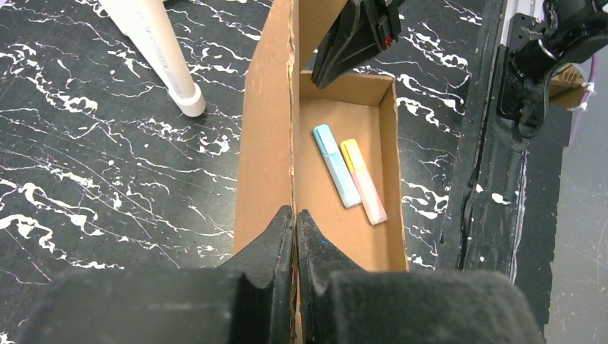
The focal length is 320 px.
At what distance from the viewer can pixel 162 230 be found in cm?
39.1

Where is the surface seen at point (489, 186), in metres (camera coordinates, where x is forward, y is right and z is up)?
(0.453, 0.266, -0.021)

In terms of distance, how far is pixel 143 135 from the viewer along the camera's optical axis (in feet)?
1.389

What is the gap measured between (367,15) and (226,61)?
24.1 cm

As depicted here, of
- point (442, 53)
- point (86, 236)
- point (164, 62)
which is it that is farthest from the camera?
point (442, 53)

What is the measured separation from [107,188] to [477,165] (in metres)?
0.510

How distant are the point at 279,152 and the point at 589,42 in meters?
0.463

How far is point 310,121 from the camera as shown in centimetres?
44.1

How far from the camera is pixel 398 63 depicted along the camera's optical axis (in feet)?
1.621

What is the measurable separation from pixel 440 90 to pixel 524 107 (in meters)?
0.128

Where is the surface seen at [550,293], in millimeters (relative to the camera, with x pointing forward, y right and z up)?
(413, 324, -160)

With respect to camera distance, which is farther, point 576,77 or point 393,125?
point 576,77

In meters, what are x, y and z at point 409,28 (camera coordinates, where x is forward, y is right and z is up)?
(0.516, 0.172, 0.234)

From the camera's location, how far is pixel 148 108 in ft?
1.427

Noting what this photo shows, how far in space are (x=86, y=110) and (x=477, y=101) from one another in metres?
0.569

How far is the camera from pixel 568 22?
1.297ft

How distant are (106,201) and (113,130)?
9.7 centimetres

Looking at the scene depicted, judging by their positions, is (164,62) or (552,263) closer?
(164,62)

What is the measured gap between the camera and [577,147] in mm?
480

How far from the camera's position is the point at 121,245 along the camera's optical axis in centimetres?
38.1

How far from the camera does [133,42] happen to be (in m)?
0.440

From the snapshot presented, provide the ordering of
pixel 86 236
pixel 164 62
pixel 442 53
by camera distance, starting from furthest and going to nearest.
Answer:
pixel 442 53
pixel 86 236
pixel 164 62
